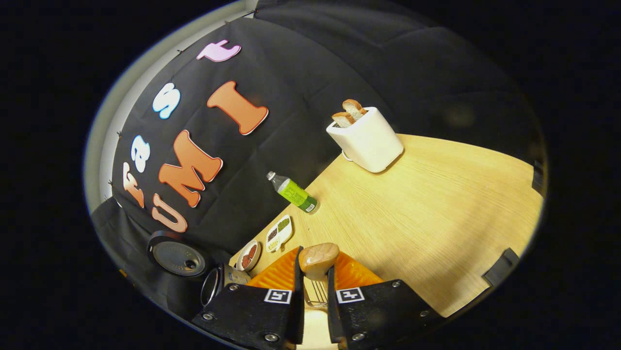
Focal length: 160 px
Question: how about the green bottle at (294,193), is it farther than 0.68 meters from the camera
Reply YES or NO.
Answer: NO

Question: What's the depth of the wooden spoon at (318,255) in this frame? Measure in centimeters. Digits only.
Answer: 10.3

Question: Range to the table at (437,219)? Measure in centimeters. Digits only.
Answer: 17.8

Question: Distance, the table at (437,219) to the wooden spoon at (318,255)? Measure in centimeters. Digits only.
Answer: 21.0

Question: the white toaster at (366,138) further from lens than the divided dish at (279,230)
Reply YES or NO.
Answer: NO

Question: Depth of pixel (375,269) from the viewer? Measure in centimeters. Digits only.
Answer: 20.3

